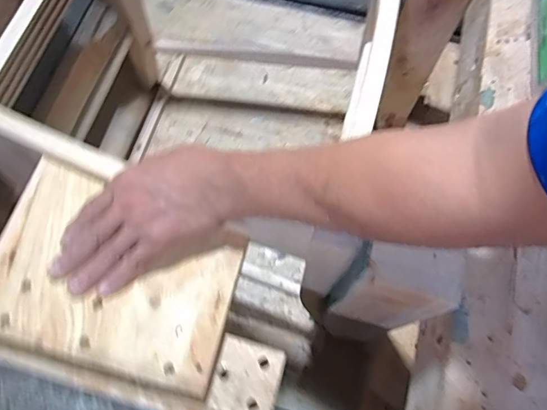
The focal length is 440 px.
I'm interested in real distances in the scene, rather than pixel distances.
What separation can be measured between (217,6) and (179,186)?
2.707 ft

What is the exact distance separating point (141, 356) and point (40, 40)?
413 mm

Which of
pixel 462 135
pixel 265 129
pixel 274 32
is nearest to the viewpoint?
pixel 462 135

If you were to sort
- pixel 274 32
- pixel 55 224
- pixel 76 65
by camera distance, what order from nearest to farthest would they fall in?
1. pixel 55 224
2. pixel 76 65
3. pixel 274 32

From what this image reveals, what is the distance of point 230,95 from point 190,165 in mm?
614

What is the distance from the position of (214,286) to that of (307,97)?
650 mm

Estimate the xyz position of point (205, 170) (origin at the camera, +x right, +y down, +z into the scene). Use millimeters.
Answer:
(-61, -31, 391)

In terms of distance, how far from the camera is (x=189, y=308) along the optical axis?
0.410m

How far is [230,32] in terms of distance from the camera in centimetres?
104.4

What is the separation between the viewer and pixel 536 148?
0.201 m

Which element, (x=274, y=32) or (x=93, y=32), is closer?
(x=93, y=32)

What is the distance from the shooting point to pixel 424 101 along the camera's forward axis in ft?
2.930

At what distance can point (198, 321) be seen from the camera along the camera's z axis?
404 millimetres

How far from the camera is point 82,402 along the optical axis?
0.347 meters

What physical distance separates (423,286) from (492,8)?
13.04 inches

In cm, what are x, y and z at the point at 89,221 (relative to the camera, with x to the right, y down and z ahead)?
(-17.4, 1.6, 41.5)

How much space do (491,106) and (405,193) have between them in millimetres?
249

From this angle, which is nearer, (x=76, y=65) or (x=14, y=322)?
(x=14, y=322)

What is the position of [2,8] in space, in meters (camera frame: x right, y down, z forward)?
(-0.343, -0.249, 0.552)

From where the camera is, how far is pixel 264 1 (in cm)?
106.9

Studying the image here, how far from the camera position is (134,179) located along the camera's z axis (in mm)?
401

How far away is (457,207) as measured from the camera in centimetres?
23.4
